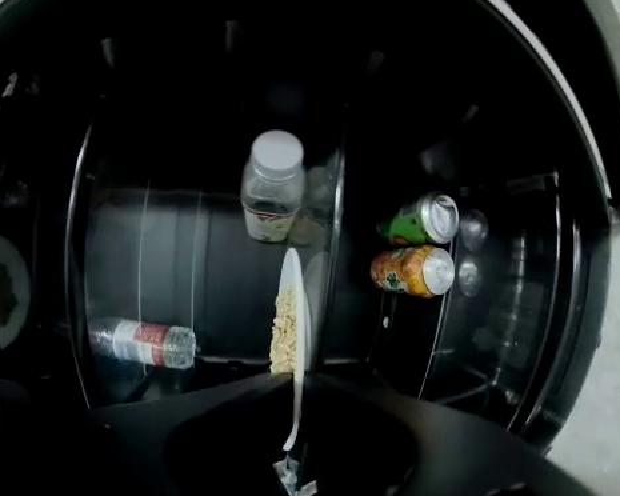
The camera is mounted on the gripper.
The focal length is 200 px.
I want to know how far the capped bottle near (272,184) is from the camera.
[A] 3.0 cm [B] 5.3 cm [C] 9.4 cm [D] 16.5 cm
D

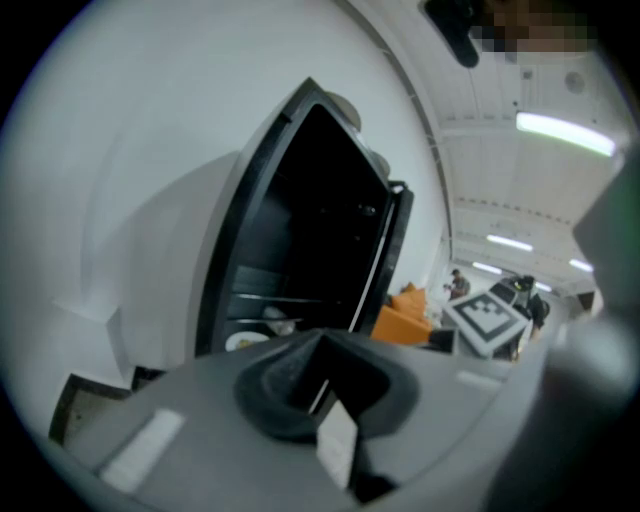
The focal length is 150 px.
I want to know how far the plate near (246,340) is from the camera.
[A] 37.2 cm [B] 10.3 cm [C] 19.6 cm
A

